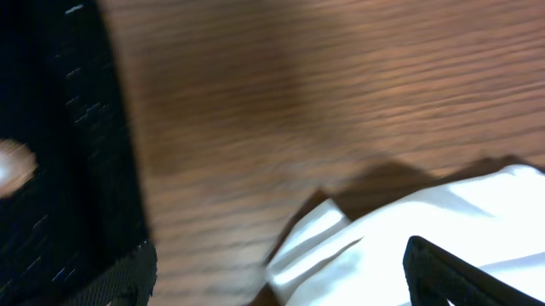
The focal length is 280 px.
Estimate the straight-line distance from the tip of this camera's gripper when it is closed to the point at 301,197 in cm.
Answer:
7.9

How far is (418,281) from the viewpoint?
0.086 metres

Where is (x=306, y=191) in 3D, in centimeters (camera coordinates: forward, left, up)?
(17.3, -2.0, -2.4)

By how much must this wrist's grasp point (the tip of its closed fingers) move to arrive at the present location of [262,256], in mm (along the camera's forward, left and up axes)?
(77, 7, -31)

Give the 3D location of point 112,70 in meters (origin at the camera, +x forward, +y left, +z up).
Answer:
(0.160, 0.095, 0.049)

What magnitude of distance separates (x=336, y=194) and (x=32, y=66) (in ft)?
0.576

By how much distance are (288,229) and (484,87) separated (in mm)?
155

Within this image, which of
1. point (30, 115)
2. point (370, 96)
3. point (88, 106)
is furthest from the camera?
point (370, 96)

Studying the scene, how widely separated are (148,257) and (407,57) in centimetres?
17.7

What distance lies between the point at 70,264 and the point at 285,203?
0.376 feet

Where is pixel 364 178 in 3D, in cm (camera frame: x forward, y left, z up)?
(17.4, -5.6, -1.6)

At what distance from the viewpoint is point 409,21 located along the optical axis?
0.562ft

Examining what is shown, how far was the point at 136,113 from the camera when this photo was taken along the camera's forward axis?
16.6cm

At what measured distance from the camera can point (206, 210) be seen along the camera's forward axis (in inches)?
6.70

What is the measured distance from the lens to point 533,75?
0.579 feet

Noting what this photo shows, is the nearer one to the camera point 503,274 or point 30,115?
point 30,115

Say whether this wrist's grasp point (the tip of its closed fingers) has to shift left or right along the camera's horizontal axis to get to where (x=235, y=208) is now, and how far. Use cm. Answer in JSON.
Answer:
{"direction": "left", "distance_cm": 2.3}

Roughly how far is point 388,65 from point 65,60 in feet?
0.609

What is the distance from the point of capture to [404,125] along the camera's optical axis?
0.174 m

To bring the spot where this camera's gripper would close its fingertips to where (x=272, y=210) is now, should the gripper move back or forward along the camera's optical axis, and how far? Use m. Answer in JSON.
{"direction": "forward", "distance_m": 0.077}

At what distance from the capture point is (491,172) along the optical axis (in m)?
0.178

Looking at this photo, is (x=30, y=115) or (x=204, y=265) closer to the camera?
(x=30, y=115)

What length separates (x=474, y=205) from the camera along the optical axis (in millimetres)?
175

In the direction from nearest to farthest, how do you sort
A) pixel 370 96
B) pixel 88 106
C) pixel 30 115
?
pixel 30 115
pixel 88 106
pixel 370 96

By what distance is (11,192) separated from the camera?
11.7 centimetres

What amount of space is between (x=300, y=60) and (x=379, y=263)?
132mm
